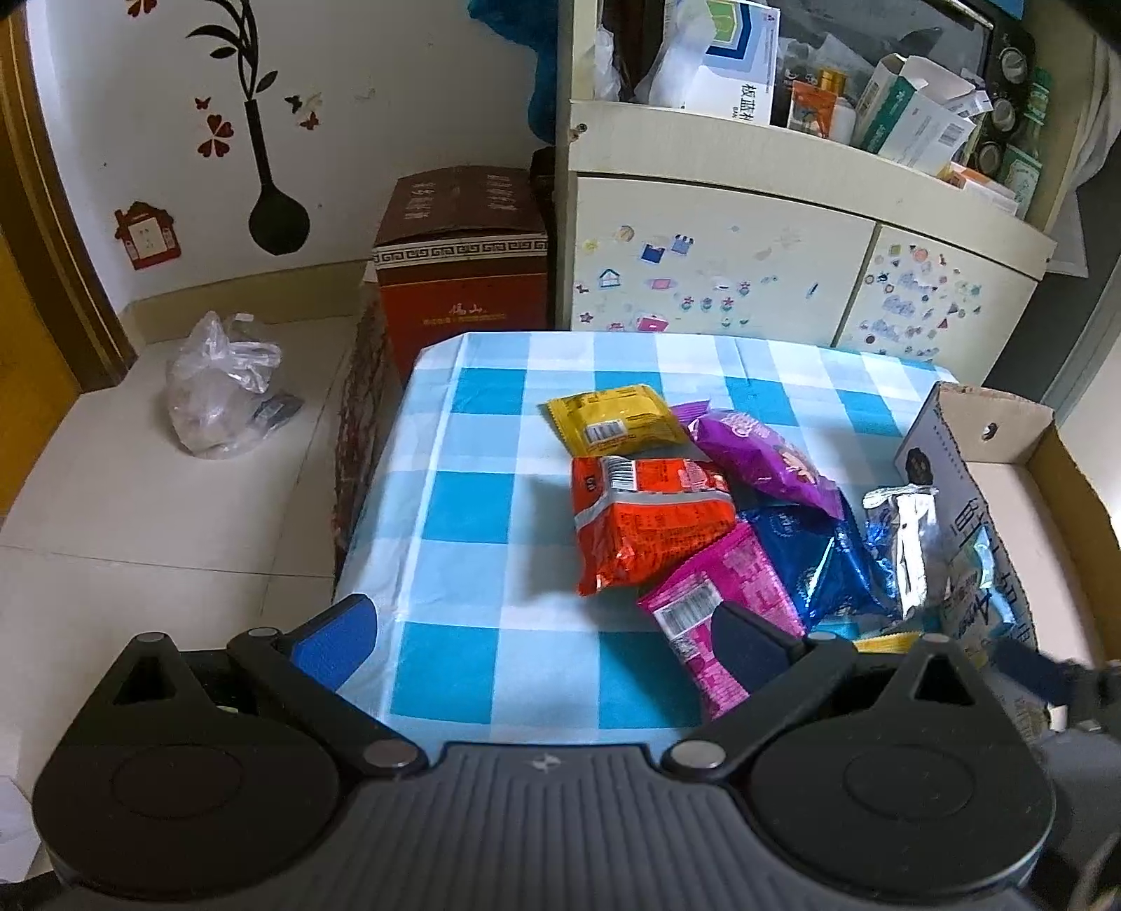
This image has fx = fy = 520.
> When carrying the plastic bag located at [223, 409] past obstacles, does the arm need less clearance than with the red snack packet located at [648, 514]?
no
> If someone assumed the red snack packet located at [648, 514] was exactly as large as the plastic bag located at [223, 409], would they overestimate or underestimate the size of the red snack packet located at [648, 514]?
overestimate
